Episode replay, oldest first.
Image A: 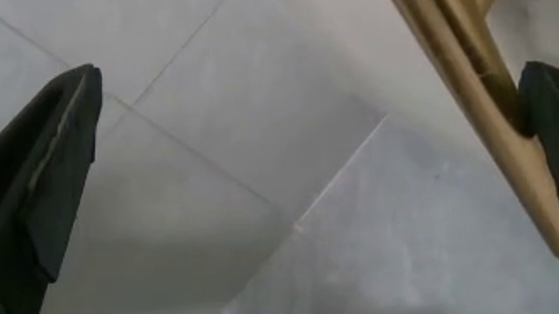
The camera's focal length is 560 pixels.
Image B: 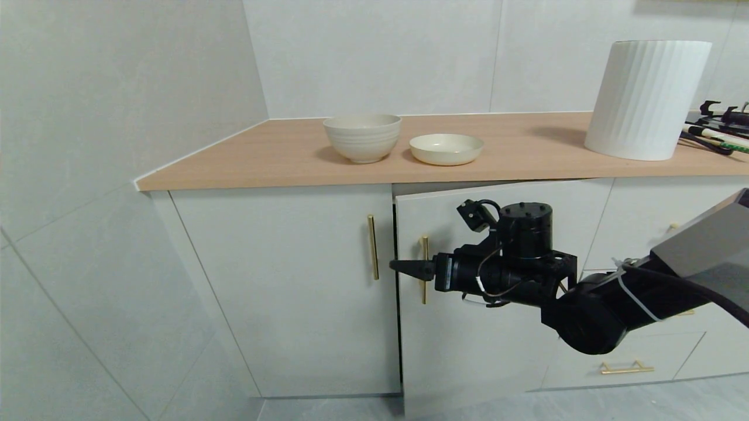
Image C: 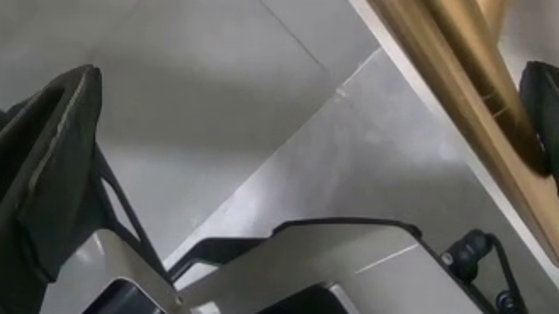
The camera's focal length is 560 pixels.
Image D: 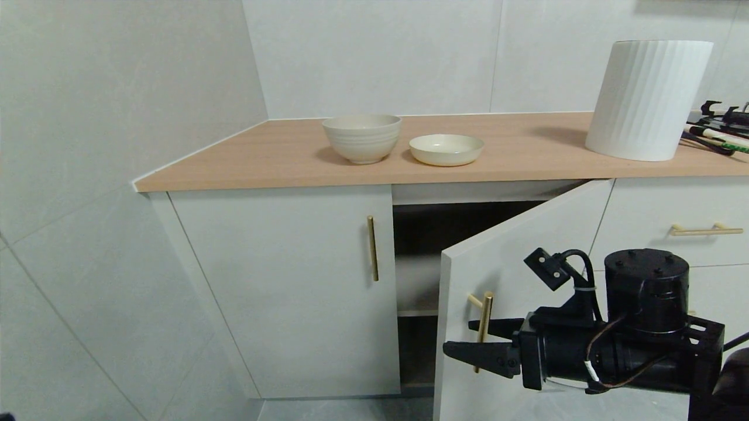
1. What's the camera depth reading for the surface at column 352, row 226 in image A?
approx. 88.0 cm
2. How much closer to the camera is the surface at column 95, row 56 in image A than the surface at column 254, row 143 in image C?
37.0 cm
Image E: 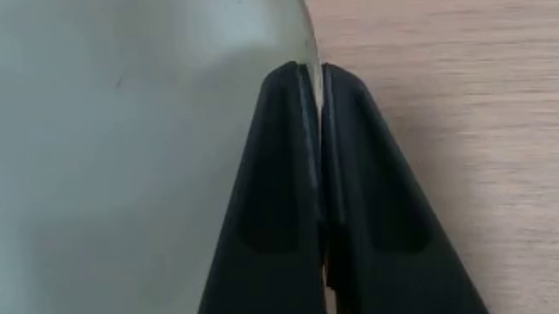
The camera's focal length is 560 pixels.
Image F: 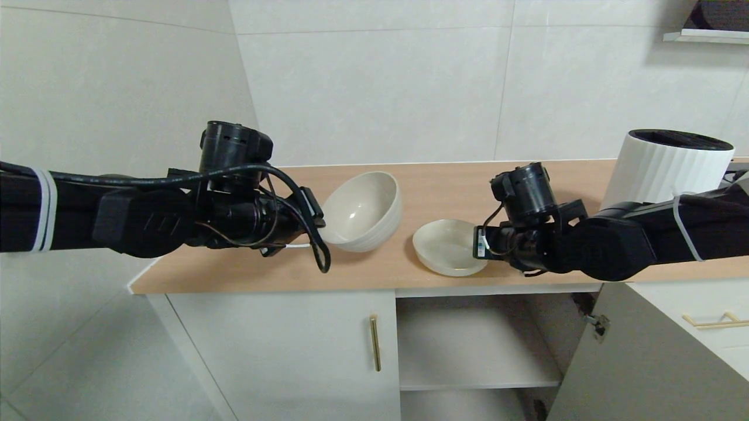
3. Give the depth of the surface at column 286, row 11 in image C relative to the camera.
approx. 77.2 cm
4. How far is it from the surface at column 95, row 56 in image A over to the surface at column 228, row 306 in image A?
approx. 52.4 cm
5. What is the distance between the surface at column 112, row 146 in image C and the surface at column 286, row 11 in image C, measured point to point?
approx. 32.3 cm
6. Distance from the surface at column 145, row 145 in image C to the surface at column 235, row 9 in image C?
approx. 25.6 cm
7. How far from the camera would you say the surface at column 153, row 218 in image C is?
approx. 97.6 cm
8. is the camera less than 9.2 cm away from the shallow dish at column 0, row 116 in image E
no
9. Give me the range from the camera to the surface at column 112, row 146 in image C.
approx. 82.2 cm
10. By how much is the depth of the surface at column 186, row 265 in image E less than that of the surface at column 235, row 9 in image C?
58.6 cm
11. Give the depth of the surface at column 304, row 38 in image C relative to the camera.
approx. 82.4 cm
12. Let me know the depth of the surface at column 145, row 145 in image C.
approx. 84.4 cm
